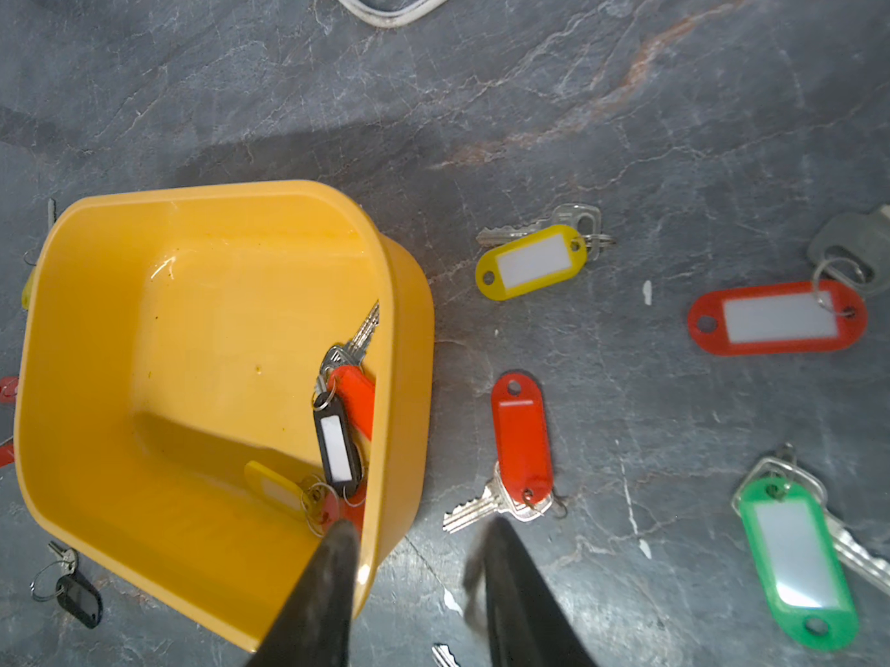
Input: If pixel rows were numbered from the bottom of the photo upward, which of the yellow-tagged key at pixel <542, 260> or the black-tagged key at pixel <76, 594> would sit on a higher-numbered row?
Output: The yellow-tagged key
Input: Loading items starting from the right side of the image, is the black-tagged key at pixel <76, 594> loaded after or before the red-tagged key at pixel <520, 426>?
Output: After
Input: To close the gap between the red plastic tag at pixel <762, 319> and the black-tagged key at pixel <76, 594> by moving only the red plastic tag at pixel <762, 319>, which way should the arm slide it in the image, left or right?
Output: Left
Input: After rotating this photo by 360 degrees, is the red-tagged key at pixel <520, 426> to the right or left of the red plastic tag at pixel <762, 319>?
Output: Left
Input: Switching sharp focus from the black-tagged key at pixel <76, 594> to the red-tagged key at pixel <520, 426>, should the focus distance move farther or nearer?
Output: Nearer
Input: If two balls were rolled at equal speed straight from the camera, one to the black-tagged key at pixel <76, 594> and one to the red-tagged key at pixel <520, 426>, which object would be hit first, the black-tagged key at pixel <76, 594> or the red-tagged key at pixel <520, 426>?
Output: The red-tagged key
